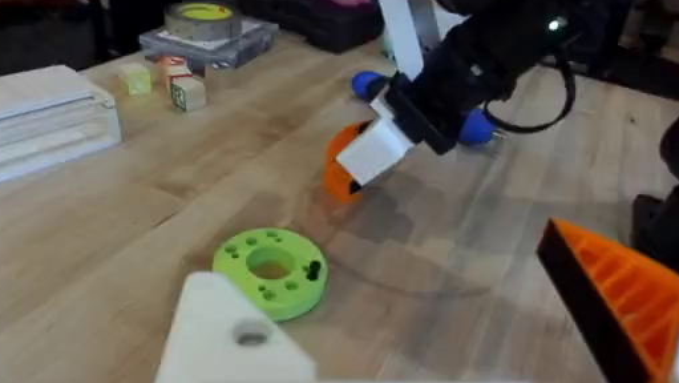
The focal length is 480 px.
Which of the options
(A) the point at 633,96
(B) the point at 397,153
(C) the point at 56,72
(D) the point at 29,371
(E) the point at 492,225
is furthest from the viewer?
(A) the point at 633,96

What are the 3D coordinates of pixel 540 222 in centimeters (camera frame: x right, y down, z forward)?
(20.3, 3.2, 50.1)

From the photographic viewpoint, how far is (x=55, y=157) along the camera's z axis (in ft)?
1.547

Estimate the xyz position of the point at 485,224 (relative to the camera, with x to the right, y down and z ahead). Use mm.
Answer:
(144, 33, 485)

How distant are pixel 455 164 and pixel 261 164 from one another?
8.94 inches

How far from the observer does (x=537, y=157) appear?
2.023ft

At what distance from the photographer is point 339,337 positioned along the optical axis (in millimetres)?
346

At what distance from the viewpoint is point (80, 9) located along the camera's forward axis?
10.894 ft

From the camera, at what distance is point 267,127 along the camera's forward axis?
592 millimetres

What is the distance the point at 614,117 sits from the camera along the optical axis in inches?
29.61

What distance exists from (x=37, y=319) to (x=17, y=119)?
0.230 meters

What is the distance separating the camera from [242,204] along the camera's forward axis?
46.0cm

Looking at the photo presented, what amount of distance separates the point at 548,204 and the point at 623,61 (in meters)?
1.527

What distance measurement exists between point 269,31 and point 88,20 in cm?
304.3

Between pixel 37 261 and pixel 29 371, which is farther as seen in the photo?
pixel 37 261

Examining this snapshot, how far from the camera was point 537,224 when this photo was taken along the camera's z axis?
49.7 cm

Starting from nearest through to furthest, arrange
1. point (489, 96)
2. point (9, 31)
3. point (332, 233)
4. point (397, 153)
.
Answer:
1. point (489, 96)
2. point (397, 153)
3. point (332, 233)
4. point (9, 31)

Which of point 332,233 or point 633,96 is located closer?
point 332,233

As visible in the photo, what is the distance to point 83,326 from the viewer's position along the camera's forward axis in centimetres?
32.3

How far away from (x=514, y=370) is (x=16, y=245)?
395 mm

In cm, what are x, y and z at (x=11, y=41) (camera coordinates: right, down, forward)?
(-193.0, -87.8, 279.8)

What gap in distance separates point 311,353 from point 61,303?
0.183m

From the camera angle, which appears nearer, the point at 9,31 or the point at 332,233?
the point at 332,233
